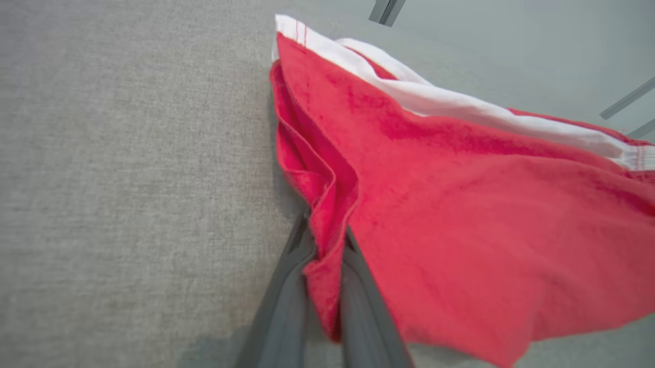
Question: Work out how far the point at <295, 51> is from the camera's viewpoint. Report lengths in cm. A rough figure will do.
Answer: Maybe 14 cm.

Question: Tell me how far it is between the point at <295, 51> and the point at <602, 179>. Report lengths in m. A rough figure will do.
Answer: Approximately 0.24 m.

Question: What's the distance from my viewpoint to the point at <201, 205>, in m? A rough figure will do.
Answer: About 0.10 m from the camera.

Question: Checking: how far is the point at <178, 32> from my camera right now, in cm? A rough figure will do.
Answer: Around 16 cm.

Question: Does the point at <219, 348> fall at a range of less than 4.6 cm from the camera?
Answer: nope

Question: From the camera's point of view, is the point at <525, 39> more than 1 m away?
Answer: nope

